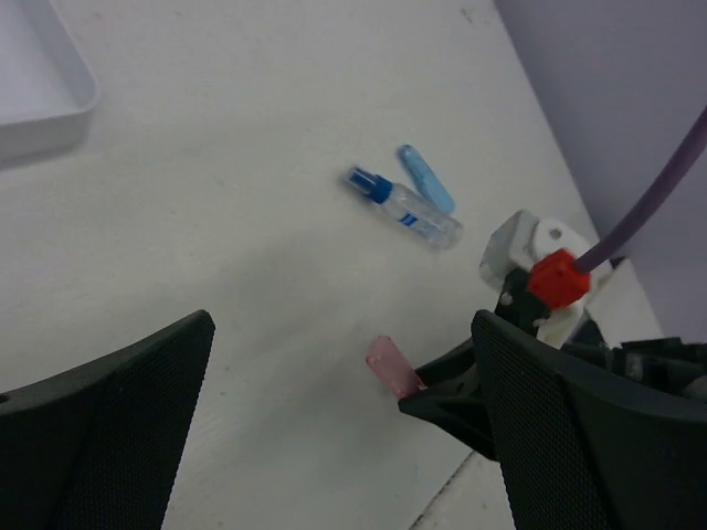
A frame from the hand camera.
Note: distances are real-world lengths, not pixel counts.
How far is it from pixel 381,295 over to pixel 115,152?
229 mm

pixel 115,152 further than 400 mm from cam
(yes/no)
No

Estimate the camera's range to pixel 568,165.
714 mm

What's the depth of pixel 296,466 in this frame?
298 mm

